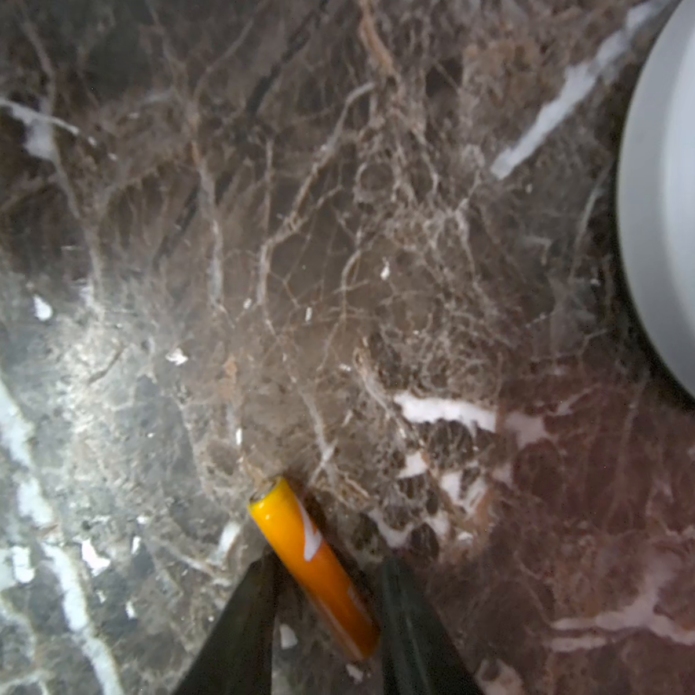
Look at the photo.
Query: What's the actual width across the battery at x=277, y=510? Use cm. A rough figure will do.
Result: Approximately 1 cm
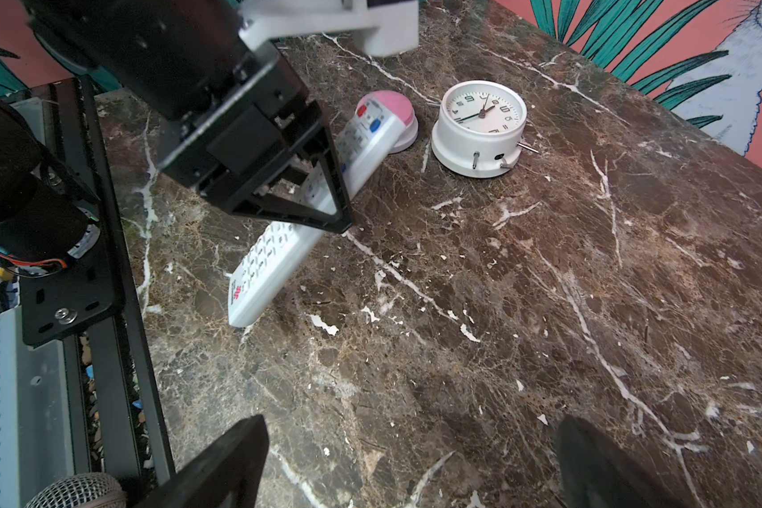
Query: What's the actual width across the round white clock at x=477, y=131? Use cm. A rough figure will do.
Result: Approximately 10 cm
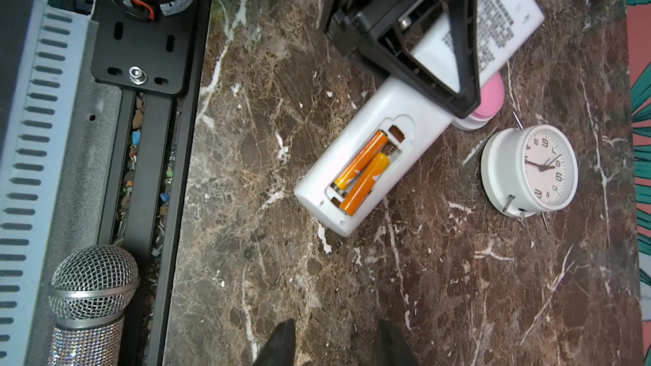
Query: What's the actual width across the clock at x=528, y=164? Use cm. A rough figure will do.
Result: Approximately 12 cm
